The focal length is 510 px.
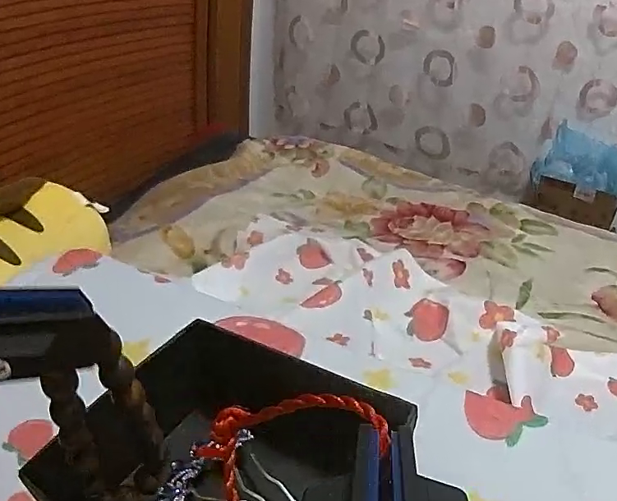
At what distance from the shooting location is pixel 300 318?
0.692 m

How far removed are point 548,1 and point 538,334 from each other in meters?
1.513

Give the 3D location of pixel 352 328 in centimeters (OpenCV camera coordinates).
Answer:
(6.0, 10.6, 67.7)

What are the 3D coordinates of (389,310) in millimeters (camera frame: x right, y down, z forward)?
(127, 95, 789)

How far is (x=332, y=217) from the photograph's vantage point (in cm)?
117.7

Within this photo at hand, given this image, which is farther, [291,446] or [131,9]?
[131,9]

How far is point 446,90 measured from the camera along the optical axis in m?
1.927

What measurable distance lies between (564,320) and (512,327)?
0.229 metres

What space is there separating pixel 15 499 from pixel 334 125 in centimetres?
214.7

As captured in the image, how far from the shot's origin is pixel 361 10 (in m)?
1.950

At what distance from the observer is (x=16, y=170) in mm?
871

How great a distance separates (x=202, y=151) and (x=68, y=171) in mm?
398

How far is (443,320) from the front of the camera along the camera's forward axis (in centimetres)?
77.0

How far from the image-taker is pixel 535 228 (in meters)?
1.138

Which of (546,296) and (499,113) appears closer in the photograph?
(546,296)

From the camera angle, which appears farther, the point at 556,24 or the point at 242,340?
the point at 556,24

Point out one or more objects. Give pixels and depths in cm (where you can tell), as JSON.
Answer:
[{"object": "red cord bracelet", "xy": [297, 413]}, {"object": "yellow plush toy", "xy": [10, 224], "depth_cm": 64.7}, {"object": "black open box", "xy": [273, 372], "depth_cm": 24.1}, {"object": "brown wooden bead bracelet", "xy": [125, 421]}]

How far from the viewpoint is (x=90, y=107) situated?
1.004m
